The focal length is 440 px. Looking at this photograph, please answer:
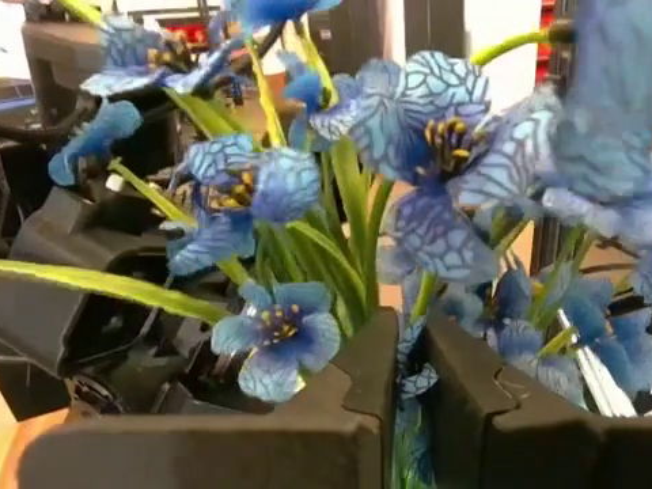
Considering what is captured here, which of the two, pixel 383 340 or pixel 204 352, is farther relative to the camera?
pixel 204 352

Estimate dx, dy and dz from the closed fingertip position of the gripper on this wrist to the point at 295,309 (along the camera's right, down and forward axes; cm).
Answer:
(-2.8, -0.3, 0.8)

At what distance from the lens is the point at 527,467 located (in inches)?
1.74

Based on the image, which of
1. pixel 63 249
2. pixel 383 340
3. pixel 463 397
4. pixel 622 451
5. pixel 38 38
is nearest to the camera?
pixel 622 451

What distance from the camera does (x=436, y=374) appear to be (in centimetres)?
7.9

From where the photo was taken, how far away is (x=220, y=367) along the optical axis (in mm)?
194

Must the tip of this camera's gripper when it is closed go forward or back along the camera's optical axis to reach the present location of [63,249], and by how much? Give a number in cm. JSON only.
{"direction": "forward", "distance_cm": 4.6}

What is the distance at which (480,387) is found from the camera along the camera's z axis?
63 mm

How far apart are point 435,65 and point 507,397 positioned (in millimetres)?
66

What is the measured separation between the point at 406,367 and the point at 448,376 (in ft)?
0.074

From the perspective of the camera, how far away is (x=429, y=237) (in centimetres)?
8.9

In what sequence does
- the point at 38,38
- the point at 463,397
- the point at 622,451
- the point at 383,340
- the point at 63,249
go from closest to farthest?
the point at 622,451 < the point at 463,397 < the point at 383,340 < the point at 63,249 < the point at 38,38

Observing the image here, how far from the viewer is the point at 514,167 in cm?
8.1

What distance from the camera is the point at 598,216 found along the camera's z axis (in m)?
0.078

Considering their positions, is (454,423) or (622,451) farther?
(454,423)

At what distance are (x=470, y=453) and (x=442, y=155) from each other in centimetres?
5.6

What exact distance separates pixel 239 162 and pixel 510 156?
6.2 cm

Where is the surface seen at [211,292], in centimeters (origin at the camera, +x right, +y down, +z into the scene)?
(-4.5, 1.9, 17.7)

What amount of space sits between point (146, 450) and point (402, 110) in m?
0.076

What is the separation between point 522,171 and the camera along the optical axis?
81 mm

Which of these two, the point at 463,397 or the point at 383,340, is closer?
the point at 463,397

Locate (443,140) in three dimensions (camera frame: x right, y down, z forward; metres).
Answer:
(0.024, -0.021, 0.089)

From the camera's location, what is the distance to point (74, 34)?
0.189 metres

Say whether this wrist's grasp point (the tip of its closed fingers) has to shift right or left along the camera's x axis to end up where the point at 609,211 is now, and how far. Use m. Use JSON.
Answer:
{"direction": "right", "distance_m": 0.033}

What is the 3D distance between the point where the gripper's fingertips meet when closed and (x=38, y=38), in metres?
0.188

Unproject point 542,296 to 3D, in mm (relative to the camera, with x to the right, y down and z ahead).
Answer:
(58, 14, 113)

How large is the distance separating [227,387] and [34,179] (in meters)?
0.131
